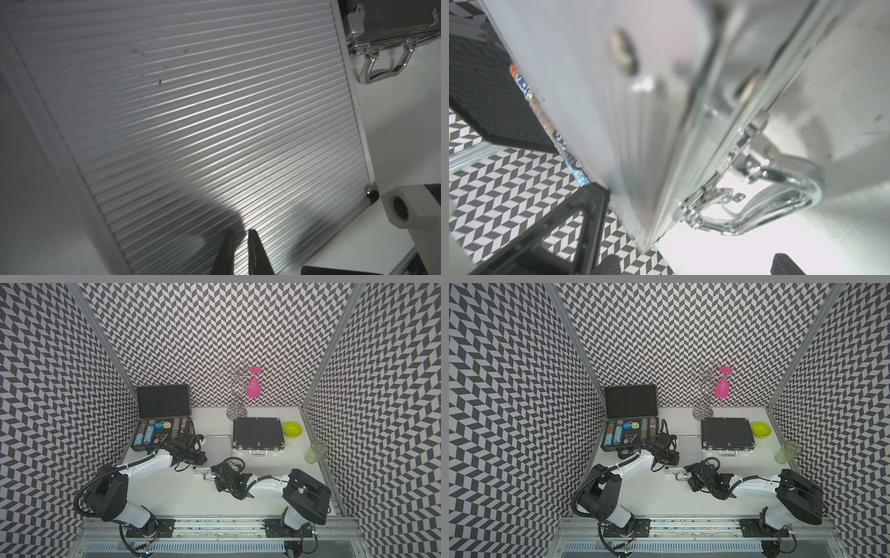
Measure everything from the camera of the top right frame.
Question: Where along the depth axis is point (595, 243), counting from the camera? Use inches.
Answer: Roughly 5.3 inches

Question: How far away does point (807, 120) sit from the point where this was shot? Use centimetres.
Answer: Roughly 7.9 centimetres

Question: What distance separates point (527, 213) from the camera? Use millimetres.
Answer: Roughly 615 millimetres

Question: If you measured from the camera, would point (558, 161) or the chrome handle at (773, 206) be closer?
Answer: The chrome handle at (773, 206)

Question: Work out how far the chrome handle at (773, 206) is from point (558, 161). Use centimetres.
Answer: Roughly 72.4 centimetres

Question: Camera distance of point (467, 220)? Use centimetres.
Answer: Roughly 57.9 centimetres

